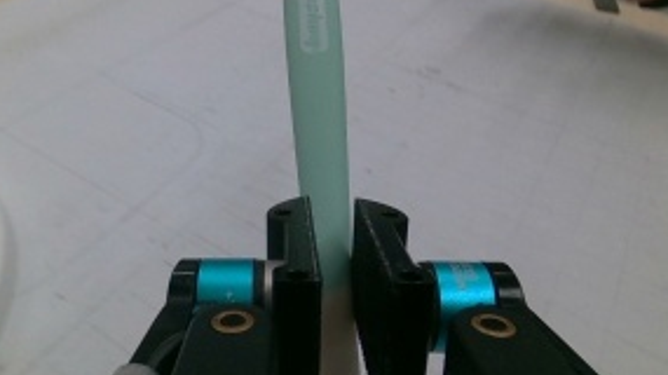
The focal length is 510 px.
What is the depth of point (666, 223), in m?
0.26
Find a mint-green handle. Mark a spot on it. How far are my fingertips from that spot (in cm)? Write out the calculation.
Where the fingertips would meet: pixel (327, 251), depth ~ 11.4 cm
Mint-green handle: pixel (312, 24), depth ~ 12.8 cm
Ahead = object depth - fingertip depth = 12.8 - 11.4 = 1.4 cm
Right of the fingertips ~ -0.2 cm
Down from the fingertips ~ -5.6 cm
Straight-line distance = sqrt(ahead**2 + right**2 + down**2) = sqrt(1.4**2 + (-0.2)**2 + (-5.6)**2) = 5.8 cm
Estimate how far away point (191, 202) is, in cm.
24.1
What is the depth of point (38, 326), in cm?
19.0
